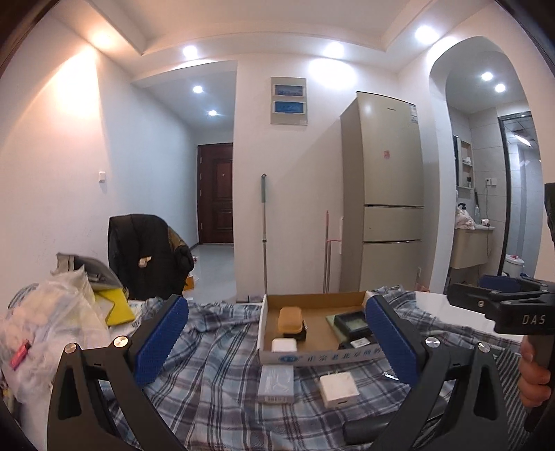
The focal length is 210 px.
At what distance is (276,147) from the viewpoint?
1.714 meters

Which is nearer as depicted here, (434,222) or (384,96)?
(384,96)

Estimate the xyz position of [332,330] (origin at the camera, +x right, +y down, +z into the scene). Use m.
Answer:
(0.110, 0.192, 0.387)

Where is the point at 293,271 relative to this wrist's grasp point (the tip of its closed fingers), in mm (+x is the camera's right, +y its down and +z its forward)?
(141, 296, 1735)

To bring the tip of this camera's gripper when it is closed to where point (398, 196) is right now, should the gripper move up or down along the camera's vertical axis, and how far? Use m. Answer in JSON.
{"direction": "up", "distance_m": 0.298}

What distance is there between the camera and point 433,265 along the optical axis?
1.476 metres

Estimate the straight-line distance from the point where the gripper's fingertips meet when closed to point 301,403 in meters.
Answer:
0.210

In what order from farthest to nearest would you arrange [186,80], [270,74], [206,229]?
[206,229]
[186,80]
[270,74]

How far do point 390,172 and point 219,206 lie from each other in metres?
3.691

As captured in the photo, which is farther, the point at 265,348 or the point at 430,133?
the point at 430,133

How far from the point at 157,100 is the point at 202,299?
273.6 centimetres

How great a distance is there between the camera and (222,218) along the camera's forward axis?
4413 mm

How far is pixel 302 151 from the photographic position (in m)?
1.723

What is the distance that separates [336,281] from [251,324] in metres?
1.609

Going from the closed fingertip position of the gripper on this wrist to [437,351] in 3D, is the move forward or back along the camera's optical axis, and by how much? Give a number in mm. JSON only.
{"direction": "back", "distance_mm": 75}

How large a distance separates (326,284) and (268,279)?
1.707 feet

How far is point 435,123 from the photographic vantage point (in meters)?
1.273

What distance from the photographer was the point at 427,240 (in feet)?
5.083

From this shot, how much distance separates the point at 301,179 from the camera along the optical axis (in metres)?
1.760

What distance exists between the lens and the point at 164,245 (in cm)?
134.9

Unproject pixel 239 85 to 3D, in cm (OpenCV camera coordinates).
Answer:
(-35.0, -138.0, 160.1)

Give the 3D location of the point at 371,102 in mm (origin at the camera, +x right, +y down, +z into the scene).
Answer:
(665, -927, 1187)

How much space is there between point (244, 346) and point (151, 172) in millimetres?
2822

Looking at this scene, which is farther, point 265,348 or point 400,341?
point 265,348

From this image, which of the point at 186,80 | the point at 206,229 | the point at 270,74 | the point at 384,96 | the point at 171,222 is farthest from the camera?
the point at 206,229

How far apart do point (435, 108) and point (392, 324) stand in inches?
83.61

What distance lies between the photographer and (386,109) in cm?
119.1
